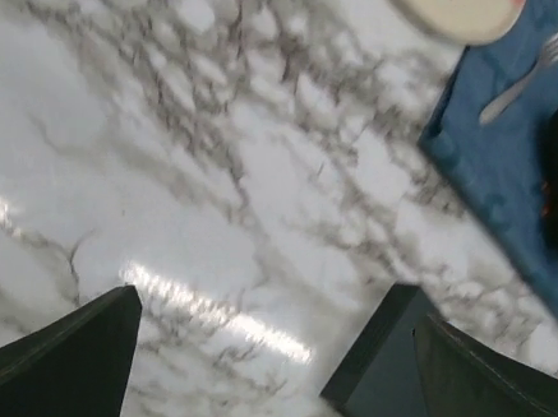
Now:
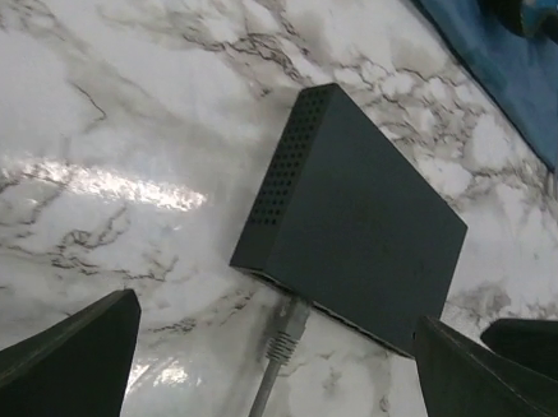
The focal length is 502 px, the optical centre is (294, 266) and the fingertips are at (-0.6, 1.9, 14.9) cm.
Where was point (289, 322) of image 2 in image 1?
out of view
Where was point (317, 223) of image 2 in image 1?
[389, 380]
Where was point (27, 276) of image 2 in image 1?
[197, 368]
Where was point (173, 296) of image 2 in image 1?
[276, 407]
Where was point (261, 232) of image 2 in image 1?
[347, 377]
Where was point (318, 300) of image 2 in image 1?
out of view
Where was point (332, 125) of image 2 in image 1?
[413, 312]
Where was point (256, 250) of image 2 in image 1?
[341, 389]
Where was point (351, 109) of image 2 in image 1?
[429, 303]
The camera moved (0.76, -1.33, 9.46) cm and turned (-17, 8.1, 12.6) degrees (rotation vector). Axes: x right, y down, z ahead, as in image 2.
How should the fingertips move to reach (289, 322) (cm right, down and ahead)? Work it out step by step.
Match in image 1: out of view, so can't triangulate
Depth ≈ 24.4 cm
Right of the camera = (x - centre x) * depth / focal length = (289 - 294) * 24.4 / 502 = -0.2 cm
Down from the camera = (y - centre y) * depth / focal length = (322 - 266) * 24.4 / 502 = 2.7 cm
Offset = (right, down, depth) - fingertips = (-0.2, 2.7, 24.4) - (-0.6, 1.9, 14.9) = (0.4, 0.8, 9.5) cm
Would the fingertips close on that exact spot? no
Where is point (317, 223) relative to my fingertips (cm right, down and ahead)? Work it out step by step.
Match in image 1: (389, 380)
Lens distortion: small
Corrected for the turn = (389, 380) rotated by (17, -8.1, -12.6) degrees = (322, 214)
Disparity in y = 214 - 223 = -9 px, too small to triangulate
Depth ≈ 23.9 cm
Right of the camera = (x - centre x) * depth / focal length = (317 - 294) * 23.9 / 502 = 1.1 cm
Down from the camera = (y - centre y) * depth / focal length = (223 - 266) * 23.9 / 502 = -2.0 cm
Offset = (right, down, depth) - fingertips = (1.1, -2.0, 23.9) - (-0.6, 1.9, 14.9) = (1.7, -3.9, 9.0) cm
Would the fingertips close on that exact spot? no
